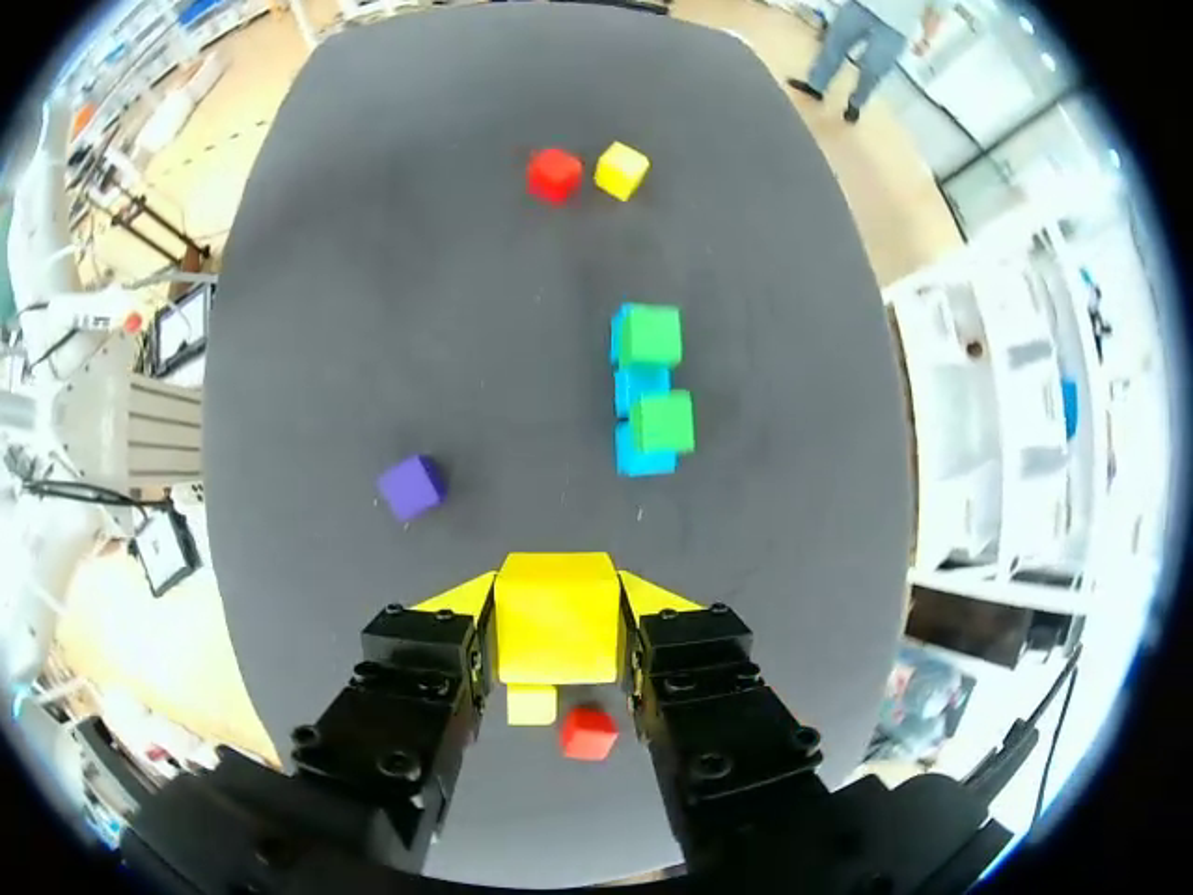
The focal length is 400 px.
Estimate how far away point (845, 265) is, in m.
0.310
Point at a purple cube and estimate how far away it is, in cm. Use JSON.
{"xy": [412, 485], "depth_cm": 21.5}
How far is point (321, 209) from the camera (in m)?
0.249
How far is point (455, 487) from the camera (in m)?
0.248
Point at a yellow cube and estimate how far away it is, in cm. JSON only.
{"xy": [623, 166], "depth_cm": 25.4}
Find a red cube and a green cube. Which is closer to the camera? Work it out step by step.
Red cube: pixel (552, 176), depth ≈ 24.5 cm
Green cube: pixel (660, 418), depth ≈ 20.9 cm
Comparison: 20.9 < 24.5
Closer to the camera: green cube
